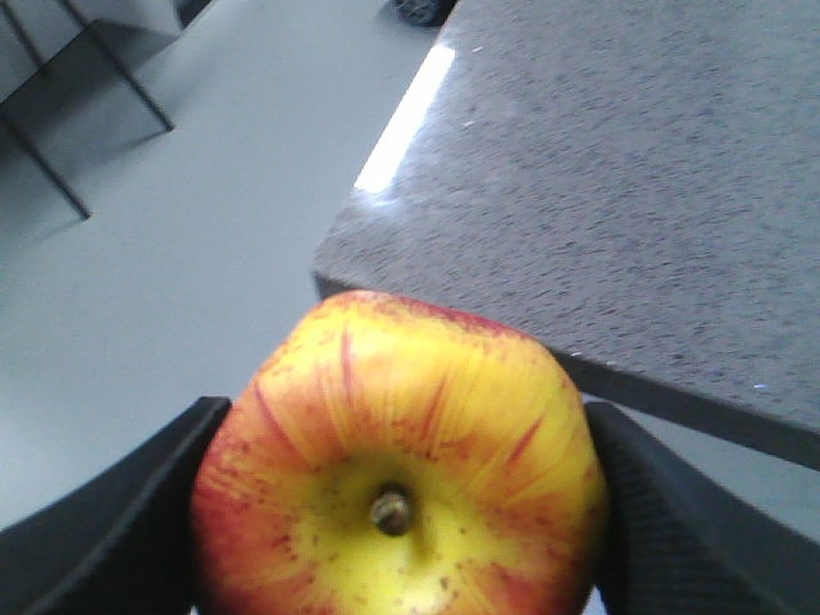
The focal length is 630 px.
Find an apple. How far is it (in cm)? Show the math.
Pixel: (402, 467)
Edge pixels: (206, 452), (593, 452)
Apparent size = 593 - 206 = 387 px
Actual size ≈ 6.0 cm
Distance from the camera = focal length * actual size / apparent size = 630 * 6.0 / 387 = 9.8 cm
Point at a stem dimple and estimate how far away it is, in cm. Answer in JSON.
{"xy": [391, 511], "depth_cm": 9.7}
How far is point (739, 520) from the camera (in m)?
0.08
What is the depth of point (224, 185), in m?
1.63
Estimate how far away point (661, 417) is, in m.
0.35
